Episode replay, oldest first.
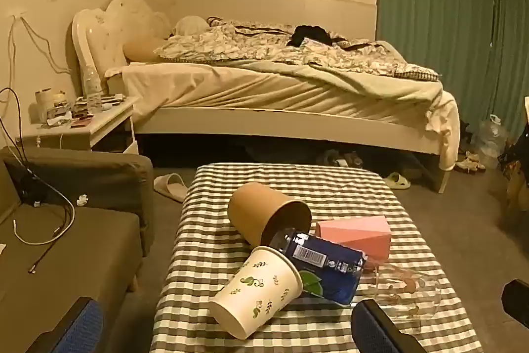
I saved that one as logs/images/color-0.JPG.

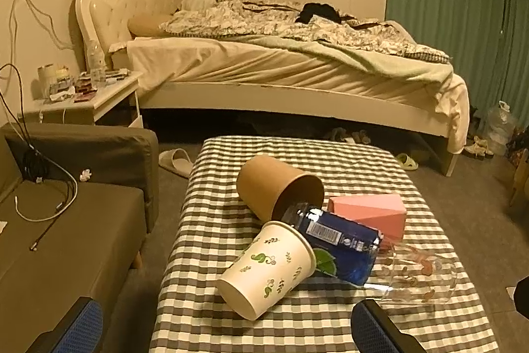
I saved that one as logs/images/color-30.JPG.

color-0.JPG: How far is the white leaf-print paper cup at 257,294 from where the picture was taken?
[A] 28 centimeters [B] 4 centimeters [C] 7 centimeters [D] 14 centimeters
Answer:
A
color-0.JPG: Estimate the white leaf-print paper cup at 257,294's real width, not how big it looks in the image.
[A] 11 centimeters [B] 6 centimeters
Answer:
B
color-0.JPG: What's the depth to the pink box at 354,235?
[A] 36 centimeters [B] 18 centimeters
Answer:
A
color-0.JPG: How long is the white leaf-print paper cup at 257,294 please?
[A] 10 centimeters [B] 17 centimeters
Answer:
A
